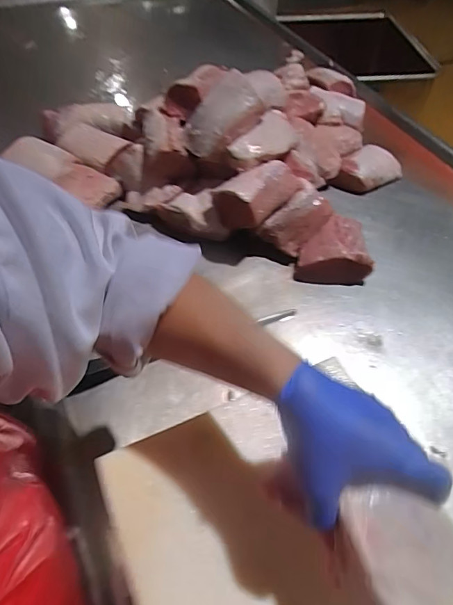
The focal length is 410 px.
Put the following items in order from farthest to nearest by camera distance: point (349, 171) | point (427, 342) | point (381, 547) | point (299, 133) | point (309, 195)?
point (349, 171)
point (299, 133)
point (309, 195)
point (427, 342)
point (381, 547)

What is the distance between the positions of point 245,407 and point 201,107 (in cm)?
63.4

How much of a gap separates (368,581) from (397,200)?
0.969 meters

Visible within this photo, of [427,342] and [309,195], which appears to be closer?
[427,342]

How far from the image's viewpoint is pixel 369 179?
3.406 feet

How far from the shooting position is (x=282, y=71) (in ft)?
3.842

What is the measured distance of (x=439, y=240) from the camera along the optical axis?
99.1cm

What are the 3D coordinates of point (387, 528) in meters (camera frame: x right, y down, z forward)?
(0.118, 0.166, 0.301)

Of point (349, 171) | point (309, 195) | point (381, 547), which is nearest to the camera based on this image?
point (381, 547)

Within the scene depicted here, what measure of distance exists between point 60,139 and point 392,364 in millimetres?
873

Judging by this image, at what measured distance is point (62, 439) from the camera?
612 mm

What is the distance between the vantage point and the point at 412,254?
0.939 m

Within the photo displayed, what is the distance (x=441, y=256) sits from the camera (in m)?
0.950

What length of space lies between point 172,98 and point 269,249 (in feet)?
1.243

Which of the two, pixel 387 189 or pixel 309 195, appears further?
pixel 387 189

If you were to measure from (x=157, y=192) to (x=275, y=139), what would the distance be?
0.277 metres

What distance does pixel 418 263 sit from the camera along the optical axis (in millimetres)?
916

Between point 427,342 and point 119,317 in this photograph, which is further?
point 427,342

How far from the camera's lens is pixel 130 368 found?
374 mm

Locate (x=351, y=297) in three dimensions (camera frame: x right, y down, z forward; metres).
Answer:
(0.252, -0.009, 0.825)

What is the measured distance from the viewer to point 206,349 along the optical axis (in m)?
0.351

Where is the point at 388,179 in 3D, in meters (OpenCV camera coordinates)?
(0.433, -0.328, 1.092)

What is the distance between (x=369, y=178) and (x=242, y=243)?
42.0 cm
